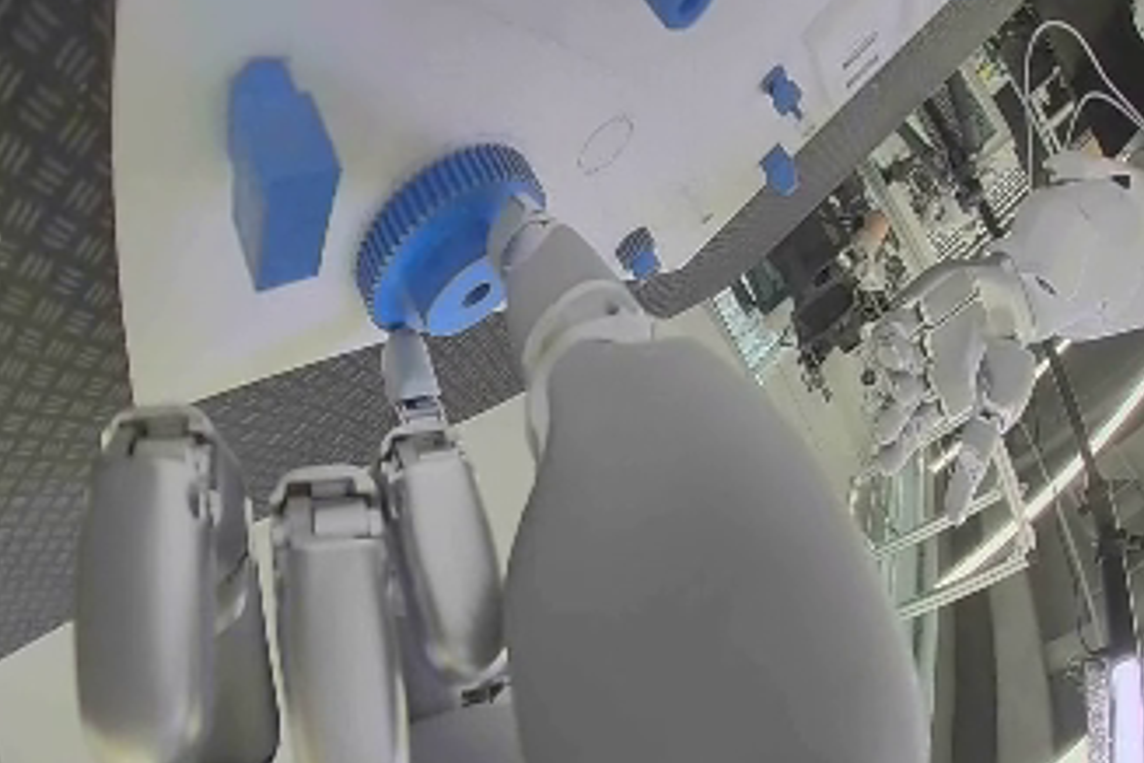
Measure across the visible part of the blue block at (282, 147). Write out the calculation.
Real size ~ 3.2 cm
Opposite edges: (278, 59), (290, 283)
Size in the image = sqrt((290 - 278)**2 + (283 - 59)**2) = 224 px
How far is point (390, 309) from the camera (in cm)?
13.5
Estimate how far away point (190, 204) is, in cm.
7.6
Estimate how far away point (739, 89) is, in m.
0.18
